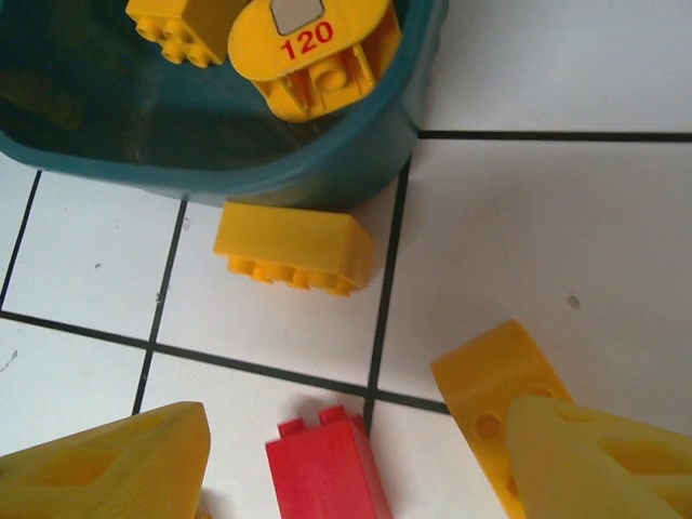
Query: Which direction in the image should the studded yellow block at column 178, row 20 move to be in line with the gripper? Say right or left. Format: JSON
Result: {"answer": "right"}
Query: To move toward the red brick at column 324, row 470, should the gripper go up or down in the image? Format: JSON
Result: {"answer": "down"}
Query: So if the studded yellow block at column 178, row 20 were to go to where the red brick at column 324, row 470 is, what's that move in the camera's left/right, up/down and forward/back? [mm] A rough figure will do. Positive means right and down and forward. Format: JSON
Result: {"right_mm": 62, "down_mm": 168, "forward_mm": -36}
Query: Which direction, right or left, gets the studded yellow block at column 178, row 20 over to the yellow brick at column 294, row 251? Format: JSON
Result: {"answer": "right"}
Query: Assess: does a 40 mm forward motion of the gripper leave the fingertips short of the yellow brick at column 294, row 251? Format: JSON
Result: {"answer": true}
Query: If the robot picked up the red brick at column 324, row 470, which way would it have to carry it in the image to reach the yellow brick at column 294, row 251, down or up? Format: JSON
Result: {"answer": "up"}
